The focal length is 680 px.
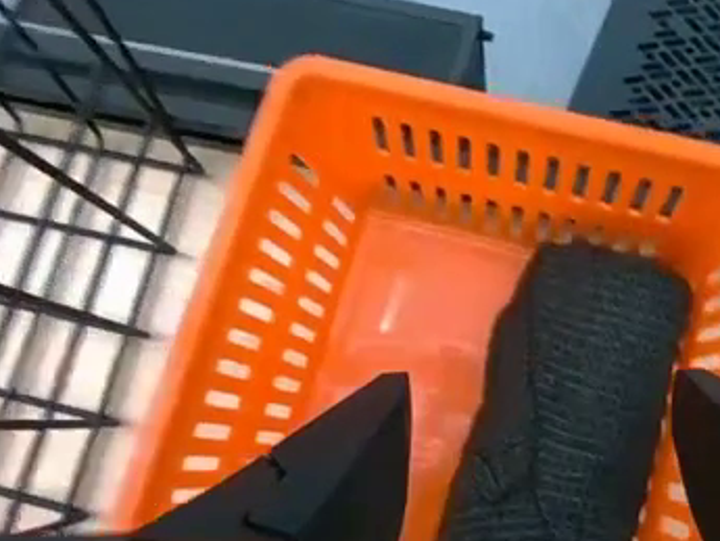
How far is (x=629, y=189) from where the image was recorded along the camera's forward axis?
0.474 feet

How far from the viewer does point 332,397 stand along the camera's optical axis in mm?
186

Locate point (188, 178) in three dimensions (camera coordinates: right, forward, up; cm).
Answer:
(-5.1, 22.2, 2.8)

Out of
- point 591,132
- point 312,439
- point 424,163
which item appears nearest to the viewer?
point 312,439

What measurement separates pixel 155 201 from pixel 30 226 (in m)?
0.041

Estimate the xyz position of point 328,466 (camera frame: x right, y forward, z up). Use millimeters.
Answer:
(-3, 73, -21)

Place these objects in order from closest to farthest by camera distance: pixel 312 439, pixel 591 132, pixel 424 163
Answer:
pixel 312 439, pixel 591 132, pixel 424 163

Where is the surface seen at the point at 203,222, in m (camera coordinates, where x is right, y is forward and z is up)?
(-0.046, 0.217, 0.014)

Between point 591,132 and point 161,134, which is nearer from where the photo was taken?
point 591,132

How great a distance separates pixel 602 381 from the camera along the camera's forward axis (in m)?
0.146

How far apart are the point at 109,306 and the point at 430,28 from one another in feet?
0.422

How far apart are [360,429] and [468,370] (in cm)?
10.0

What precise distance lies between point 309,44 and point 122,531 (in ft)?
0.483

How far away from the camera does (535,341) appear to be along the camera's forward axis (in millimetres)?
151

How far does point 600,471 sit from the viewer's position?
142 millimetres

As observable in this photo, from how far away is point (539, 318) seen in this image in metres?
0.154

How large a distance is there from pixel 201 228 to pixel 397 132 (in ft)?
0.269

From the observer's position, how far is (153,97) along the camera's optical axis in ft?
0.640

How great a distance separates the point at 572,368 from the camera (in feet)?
0.484

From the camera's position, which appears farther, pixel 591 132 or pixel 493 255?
pixel 493 255

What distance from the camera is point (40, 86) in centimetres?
22.9

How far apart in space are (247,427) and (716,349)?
10.9 centimetres

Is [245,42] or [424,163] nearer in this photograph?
[424,163]
